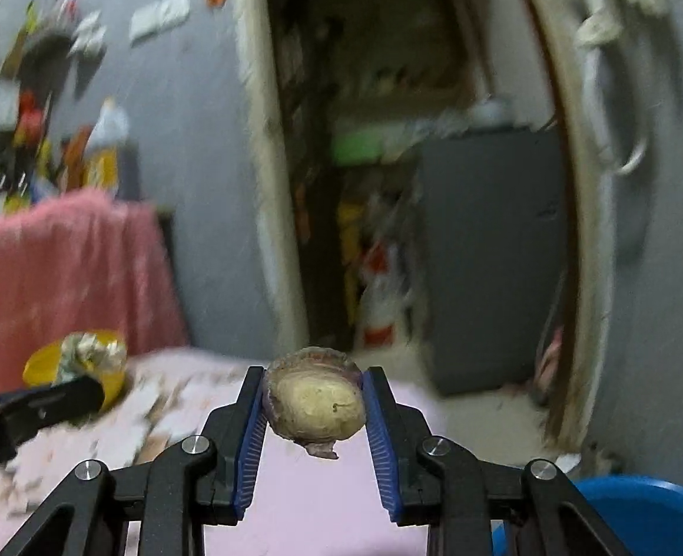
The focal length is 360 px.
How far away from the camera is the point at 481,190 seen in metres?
1.009

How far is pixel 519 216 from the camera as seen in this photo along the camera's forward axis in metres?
1.017

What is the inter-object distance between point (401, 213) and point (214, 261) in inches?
40.85

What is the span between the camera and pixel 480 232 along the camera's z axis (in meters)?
1.034

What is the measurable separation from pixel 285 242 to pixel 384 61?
61.83 inches

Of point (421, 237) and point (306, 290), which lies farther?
point (421, 237)

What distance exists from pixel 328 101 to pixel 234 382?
1.850 m

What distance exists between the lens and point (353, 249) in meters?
1.662

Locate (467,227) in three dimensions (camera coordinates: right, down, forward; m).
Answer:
(0.380, -0.149, 1.035)

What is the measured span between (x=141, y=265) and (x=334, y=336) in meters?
1.146

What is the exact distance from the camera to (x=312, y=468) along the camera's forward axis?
23.5 cm

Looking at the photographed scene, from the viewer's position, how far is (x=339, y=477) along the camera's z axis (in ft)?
0.733

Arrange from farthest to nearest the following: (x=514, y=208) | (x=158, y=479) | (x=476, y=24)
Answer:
1. (x=476, y=24)
2. (x=514, y=208)
3. (x=158, y=479)

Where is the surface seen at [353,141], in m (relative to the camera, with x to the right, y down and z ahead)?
(0.071, -0.703, 1.780)

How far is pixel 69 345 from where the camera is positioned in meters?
0.136

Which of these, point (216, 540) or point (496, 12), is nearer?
point (216, 540)

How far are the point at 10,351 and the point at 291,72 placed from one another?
152.3 centimetres

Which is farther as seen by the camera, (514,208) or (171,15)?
(514,208)

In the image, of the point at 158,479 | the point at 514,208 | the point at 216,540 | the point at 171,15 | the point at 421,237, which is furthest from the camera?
the point at 421,237

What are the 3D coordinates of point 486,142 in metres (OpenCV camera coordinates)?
(0.442, -0.405, 0.980)

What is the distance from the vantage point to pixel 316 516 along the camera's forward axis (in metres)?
0.191

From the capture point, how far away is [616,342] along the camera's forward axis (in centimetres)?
67.8

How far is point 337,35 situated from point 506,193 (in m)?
1.460
